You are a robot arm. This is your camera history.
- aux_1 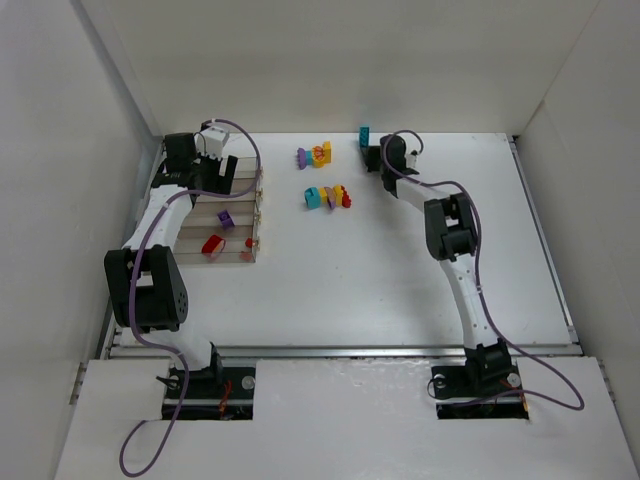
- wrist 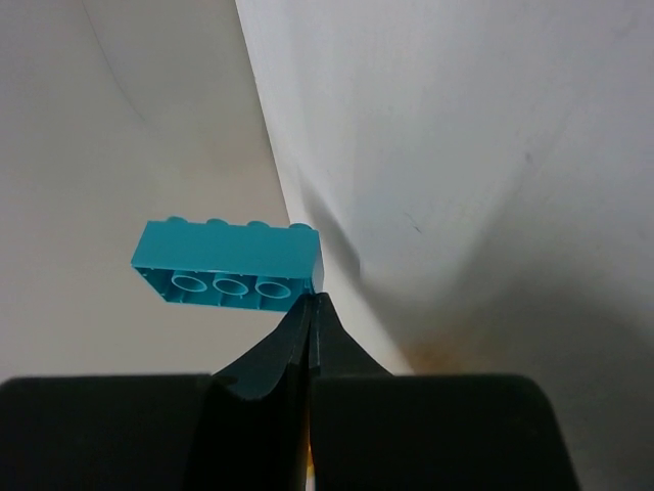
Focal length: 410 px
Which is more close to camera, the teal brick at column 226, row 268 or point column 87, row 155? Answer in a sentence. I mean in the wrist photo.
In the depth comparison of the teal brick at column 226, row 268 and point column 87, row 155, the closer one is the teal brick at column 226, row 268.
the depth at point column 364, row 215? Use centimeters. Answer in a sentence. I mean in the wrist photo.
The estimated depth of point column 364, row 215 from the camera is 10.6cm.
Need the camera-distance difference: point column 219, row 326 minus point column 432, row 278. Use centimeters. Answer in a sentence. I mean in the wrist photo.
The depth gap between point column 432, row 278 and the farther point column 219, row 326 is 25.8cm.
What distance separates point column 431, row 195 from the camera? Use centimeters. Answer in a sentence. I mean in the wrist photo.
From where the picture was taken, point column 431, row 195 is about 6.6cm away.
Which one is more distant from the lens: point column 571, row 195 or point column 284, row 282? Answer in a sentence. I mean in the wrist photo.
Depth comparison of point column 571, row 195 and point column 284, row 282: the farther is point column 284, row 282.
